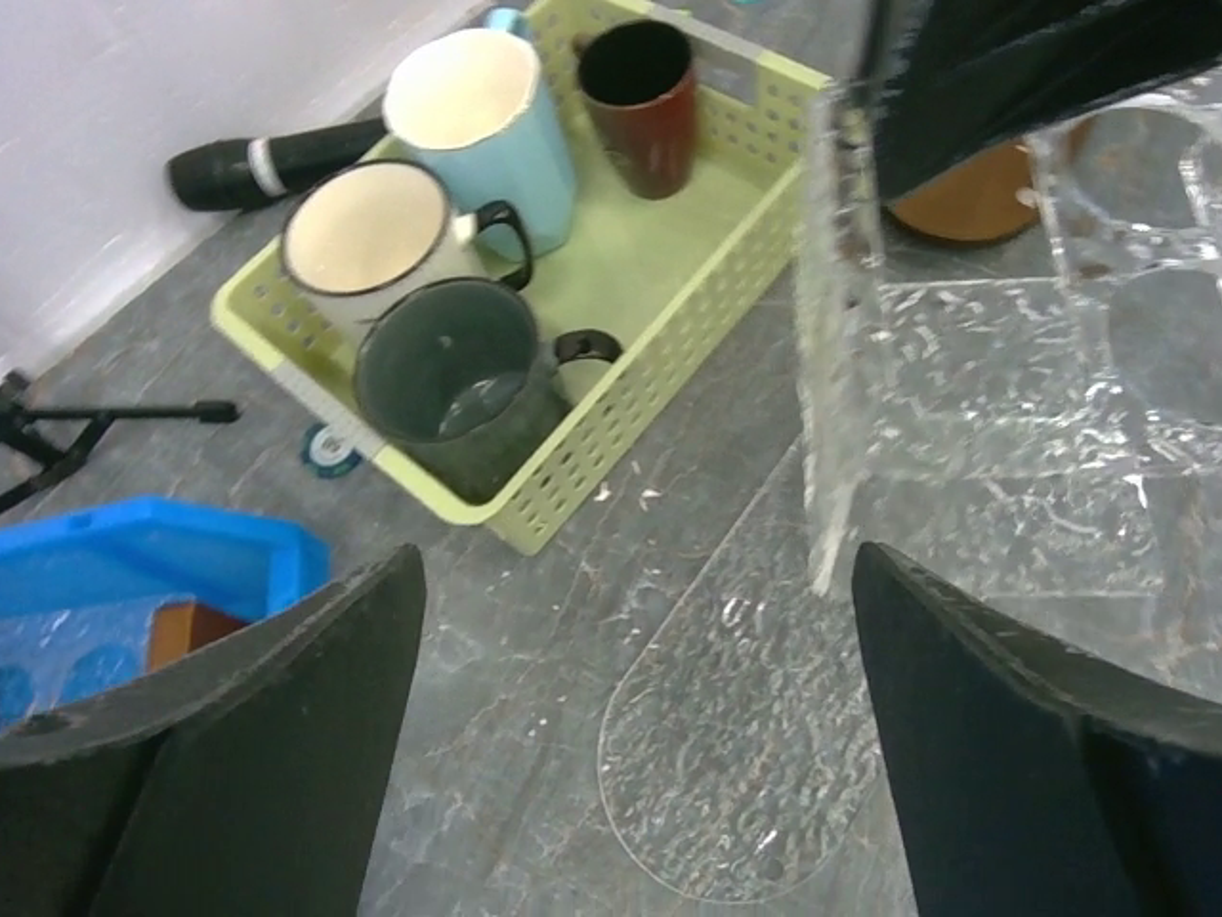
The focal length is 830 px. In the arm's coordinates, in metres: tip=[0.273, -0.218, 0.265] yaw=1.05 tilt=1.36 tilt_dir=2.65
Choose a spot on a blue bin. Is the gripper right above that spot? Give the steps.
Blue bin: pixel (2, 612)
Where the gripper would land: (742, 756)
Gap right in the picture ~ -0.334 m
Gap up in the picture ~ 0.064 m
Picture right, in the arm's axes = (cos(yaw), sin(yaw)) = (cos(1.05), sin(1.05)) = (0.498, 0.867)
Picture up, in the arm's axes = (-sin(yaw), cos(yaw)) = (-0.867, 0.498)
Move = gap right * picture right + gap up * picture up = -0.334 * (0.498, 0.867) + 0.064 * (-0.867, 0.498) = (-0.222, -0.258) m
New position = tip + move = (0.273, -0.218) + (-0.222, -0.258) = (0.051, -0.476) m
Distance to move = sqrt((-0.222)**2 + (-0.258)**2) = 0.340 m
Lined up (within 0.02 m)? 0.340 >= 0.02, so no
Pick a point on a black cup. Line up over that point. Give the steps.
Black cup: pixel (459, 392)
Where the gripper would land: (742, 756)
Gap right in the picture ~ -0.136 m
Gap up in the picture ~ 0.184 m
Picture right, in the arm's axes = (cos(yaw), sin(yaw)) = (cos(1.05), sin(1.05)) = (0.498, 0.867)
Picture up, in the arm's axes = (-sin(yaw), cos(yaw)) = (-0.867, 0.498)
Move = gap right * picture right + gap up * picture up = -0.136 * (0.498, 0.867) + 0.184 * (-0.867, 0.498) = (-0.227, -0.026) m
New position = tip + move = (0.273, -0.218) + (-0.227, -0.026) = (0.046, -0.244) m
Distance to move = sqrt((-0.227)**2 + (-0.026)**2) = 0.228 m
Lined up already (within 0.02 m)? 0.228 >= 0.02, so no
